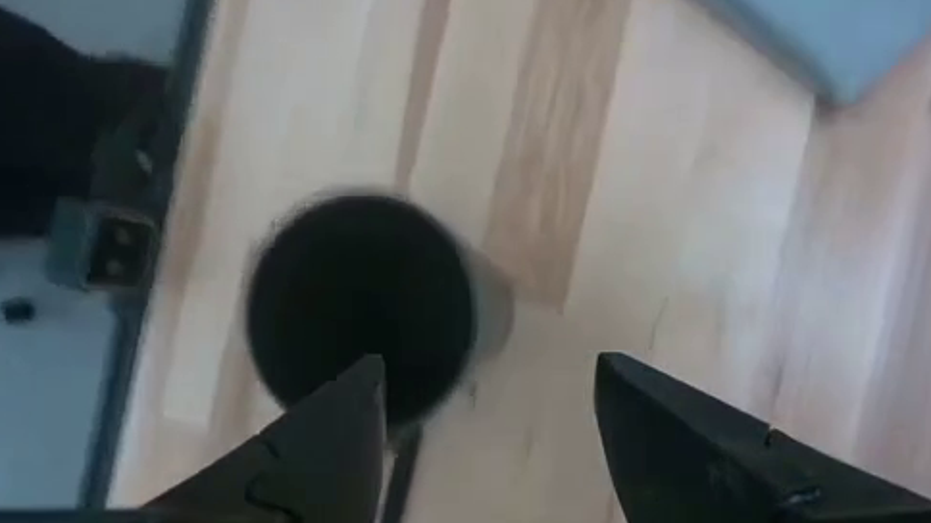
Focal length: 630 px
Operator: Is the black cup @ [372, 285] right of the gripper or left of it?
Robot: Left
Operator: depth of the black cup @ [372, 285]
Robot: 7.3 inches
